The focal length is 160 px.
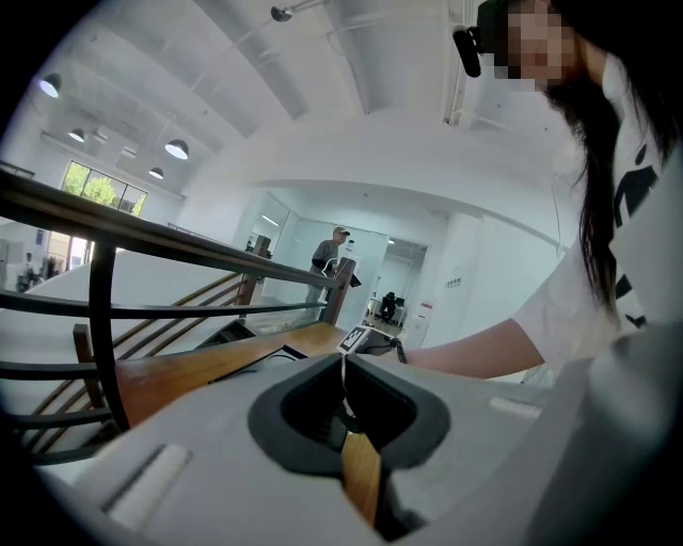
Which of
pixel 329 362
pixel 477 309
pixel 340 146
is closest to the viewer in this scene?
pixel 329 362

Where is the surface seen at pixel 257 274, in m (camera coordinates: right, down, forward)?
(-0.372, -0.002, 0.649)

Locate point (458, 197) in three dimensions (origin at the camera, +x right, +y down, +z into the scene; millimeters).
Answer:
(1186, -803, 1376)

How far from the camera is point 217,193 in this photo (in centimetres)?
281.3

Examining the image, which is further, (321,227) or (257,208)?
(321,227)

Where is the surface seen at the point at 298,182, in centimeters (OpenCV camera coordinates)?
(-68.4, -138.8, 218.5)

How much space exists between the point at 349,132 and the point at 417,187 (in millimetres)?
1411

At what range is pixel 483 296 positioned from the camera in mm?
1256

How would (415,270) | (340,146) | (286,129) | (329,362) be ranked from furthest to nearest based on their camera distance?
(415,270), (286,129), (340,146), (329,362)

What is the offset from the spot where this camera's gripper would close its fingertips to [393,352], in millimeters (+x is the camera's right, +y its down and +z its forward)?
(79, 83, 152)

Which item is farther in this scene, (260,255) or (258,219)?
(258,219)

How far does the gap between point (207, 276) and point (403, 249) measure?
3.976m

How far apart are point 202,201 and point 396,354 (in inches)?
184.84

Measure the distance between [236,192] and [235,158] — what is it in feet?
3.468

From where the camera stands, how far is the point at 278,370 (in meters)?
0.078

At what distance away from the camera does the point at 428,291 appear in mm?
2919

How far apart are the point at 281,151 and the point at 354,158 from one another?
1471mm

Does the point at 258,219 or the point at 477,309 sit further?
the point at 258,219

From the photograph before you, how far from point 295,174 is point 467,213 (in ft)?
7.713

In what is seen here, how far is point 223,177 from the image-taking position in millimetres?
2820

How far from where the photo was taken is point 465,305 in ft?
4.506

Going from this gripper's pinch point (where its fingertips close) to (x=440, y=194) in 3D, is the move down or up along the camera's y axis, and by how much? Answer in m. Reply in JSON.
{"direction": "up", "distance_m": 0.896}

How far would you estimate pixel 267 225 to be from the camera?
3799 millimetres

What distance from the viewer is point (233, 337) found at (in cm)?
179.2

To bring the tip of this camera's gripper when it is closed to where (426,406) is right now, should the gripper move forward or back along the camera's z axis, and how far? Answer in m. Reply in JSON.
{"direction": "back", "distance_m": 0.062}

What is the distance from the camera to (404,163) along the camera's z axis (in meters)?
1.607

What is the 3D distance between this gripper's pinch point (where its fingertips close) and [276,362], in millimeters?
337
